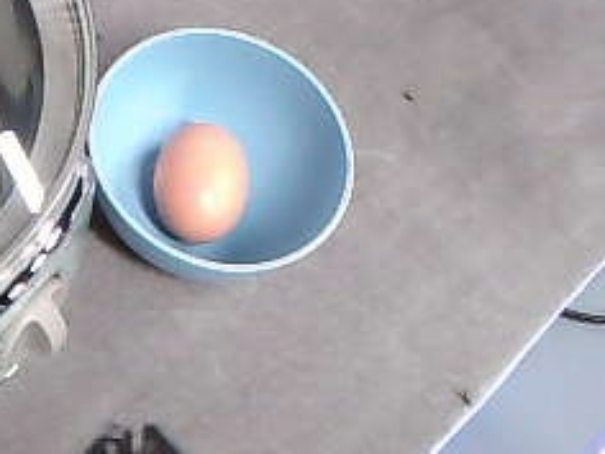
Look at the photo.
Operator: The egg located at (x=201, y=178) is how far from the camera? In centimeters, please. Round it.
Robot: Roughly 52cm.
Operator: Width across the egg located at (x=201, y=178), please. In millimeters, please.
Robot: Roughly 42mm.
